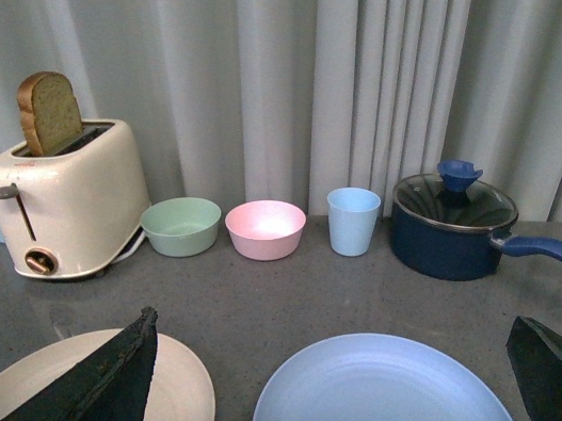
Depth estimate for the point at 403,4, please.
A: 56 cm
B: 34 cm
A
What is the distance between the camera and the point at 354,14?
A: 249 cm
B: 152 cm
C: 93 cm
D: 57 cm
D
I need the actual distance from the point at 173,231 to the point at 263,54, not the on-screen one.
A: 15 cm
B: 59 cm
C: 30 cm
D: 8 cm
C
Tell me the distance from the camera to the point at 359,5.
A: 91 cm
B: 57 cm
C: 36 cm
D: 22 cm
B
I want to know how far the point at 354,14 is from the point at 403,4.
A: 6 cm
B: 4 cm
A
